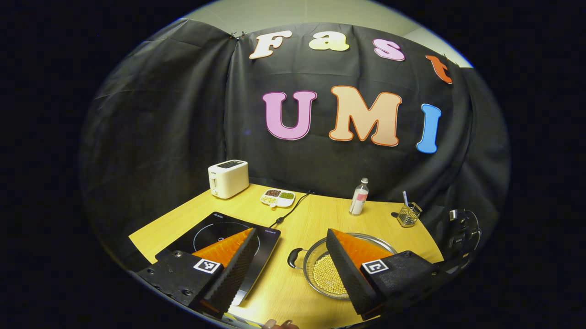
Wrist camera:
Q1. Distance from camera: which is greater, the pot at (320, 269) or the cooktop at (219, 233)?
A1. the cooktop

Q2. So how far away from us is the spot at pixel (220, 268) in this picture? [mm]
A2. ~63 millimetres

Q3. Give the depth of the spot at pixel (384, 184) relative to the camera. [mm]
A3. ~656 millimetres

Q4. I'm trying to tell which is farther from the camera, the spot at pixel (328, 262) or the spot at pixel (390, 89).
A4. the spot at pixel (390, 89)

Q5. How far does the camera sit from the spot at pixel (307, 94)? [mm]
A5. ~643 millimetres

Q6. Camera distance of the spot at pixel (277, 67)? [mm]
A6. ~641 millimetres

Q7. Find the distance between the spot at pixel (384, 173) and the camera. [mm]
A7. ~638 millimetres

